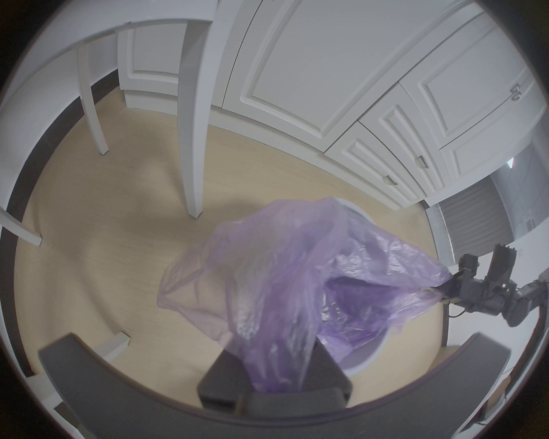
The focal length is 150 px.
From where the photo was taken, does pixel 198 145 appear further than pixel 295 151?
No

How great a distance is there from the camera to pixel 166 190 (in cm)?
32.1

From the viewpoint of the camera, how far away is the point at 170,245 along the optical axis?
286 mm

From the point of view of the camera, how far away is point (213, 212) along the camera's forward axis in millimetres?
357

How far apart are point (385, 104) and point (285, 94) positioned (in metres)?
0.31

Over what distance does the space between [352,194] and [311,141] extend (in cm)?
35.4

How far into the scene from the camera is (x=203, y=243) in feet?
1.04

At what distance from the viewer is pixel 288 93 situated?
343 mm

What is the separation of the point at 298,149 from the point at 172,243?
1.719ft

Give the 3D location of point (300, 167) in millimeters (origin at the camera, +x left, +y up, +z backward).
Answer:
(-104, 212, -572)

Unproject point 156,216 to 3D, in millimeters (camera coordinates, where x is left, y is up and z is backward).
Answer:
(275, 7, -291)

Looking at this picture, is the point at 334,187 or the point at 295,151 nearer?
the point at 295,151

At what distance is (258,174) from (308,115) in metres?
0.25

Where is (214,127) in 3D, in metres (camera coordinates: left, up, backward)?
(0.212, 0.332, -0.457)

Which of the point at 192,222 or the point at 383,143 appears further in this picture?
the point at 383,143

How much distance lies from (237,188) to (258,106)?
26.6 centimetres

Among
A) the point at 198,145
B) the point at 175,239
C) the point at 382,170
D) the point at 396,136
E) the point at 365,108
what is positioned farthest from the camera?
the point at 382,170

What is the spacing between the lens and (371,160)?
52.9 centimetres

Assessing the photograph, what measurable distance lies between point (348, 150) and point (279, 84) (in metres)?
0.34

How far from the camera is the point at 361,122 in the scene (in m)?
0.39

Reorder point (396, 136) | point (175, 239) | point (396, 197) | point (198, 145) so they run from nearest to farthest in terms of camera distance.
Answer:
point (198, 145) < point (175, 239) < point (396, 136) < point (396, 197)

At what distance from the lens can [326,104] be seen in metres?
0.36

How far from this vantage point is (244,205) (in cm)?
40.3
